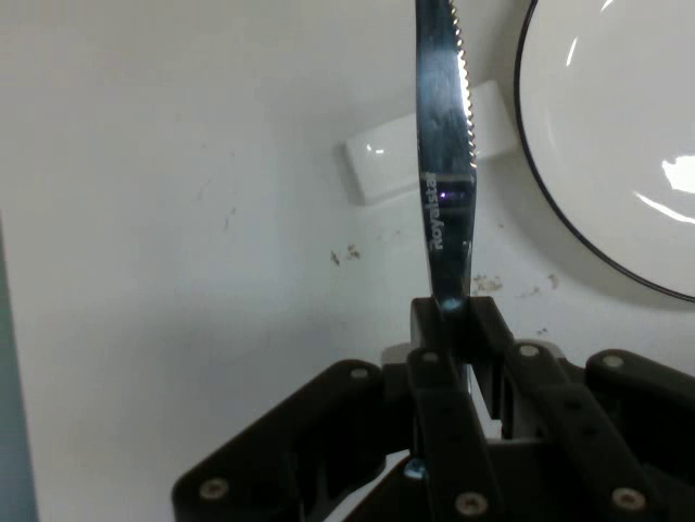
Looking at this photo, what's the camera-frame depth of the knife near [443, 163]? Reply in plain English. In this image, the depth of the knife near [443, 163] is roughly 7.1in.
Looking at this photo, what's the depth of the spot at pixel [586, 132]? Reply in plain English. In this image, the depth of the spot at pixel [586, 132] is roughly 11.3in.
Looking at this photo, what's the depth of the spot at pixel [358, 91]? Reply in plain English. In this image, the depth of the spot at pixel [358, 91] is roughly 12.3in.
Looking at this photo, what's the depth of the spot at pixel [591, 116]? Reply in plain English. In this image, the depth of the spot at pixel [591, 116] is roughly 11.3in.
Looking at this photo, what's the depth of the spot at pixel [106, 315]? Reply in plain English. In this image, the depth of the spot at pixel [106, 315] is roughly 12.9in.
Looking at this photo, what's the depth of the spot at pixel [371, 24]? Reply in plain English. In this image, the depth of the spot at pixel [371, 24] is roughly 12.2in.
